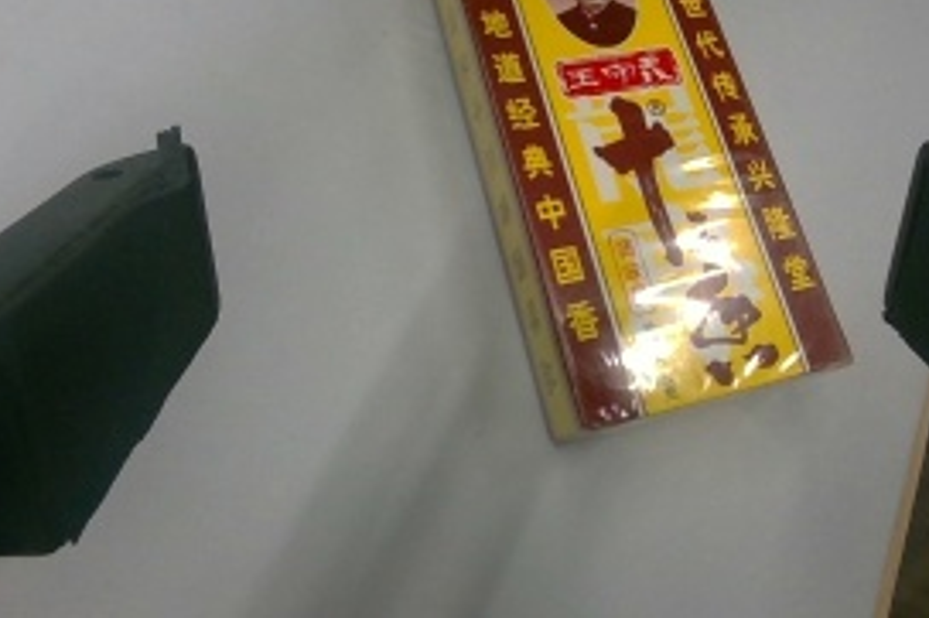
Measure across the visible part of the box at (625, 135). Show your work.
Real size ≈ 6.1 cm
Edge pixels: (483, 175), (750, 102)
Size in pixels = sqrt((750 - 483)^2 + (175 - 102)^2) = 277 px
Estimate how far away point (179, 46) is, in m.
0.17
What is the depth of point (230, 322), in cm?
14.5
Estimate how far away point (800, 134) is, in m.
0.19
